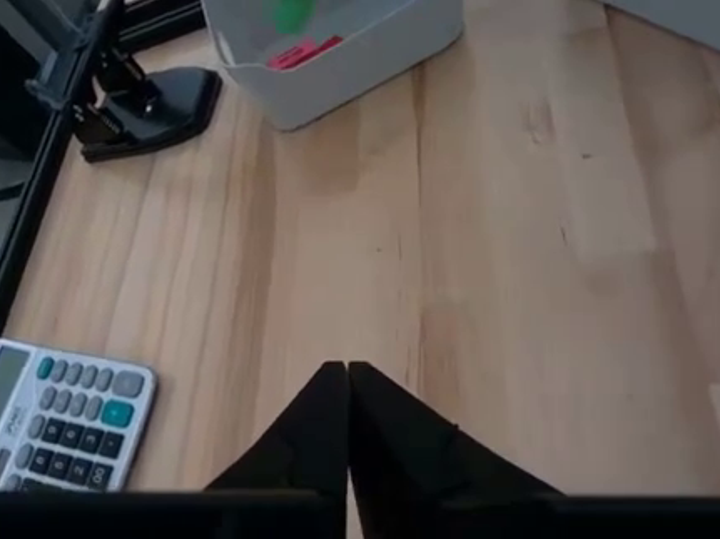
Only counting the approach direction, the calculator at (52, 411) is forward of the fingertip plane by 25 centimeters.
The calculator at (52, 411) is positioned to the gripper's left.
